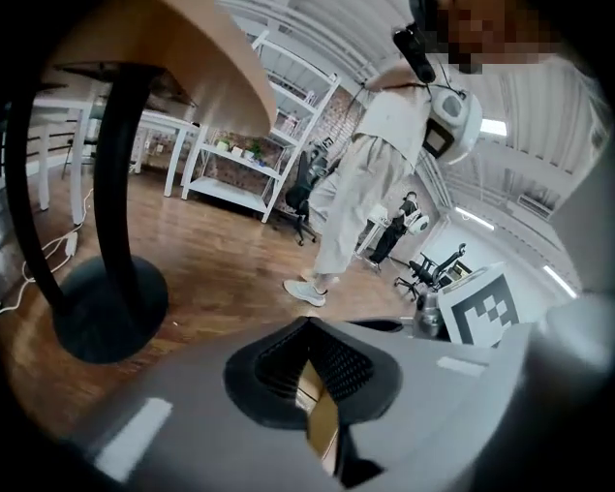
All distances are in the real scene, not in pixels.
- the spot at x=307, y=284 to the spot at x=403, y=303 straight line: 1.64 m
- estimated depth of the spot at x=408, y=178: 2.86 m
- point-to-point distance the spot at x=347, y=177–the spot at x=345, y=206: 0.12 m
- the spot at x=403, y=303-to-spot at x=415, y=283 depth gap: 0.41 m
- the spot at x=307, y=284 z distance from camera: 1.04 m
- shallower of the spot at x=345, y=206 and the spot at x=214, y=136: the spot at x=345, y=206
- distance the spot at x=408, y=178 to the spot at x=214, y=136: 3.83 m
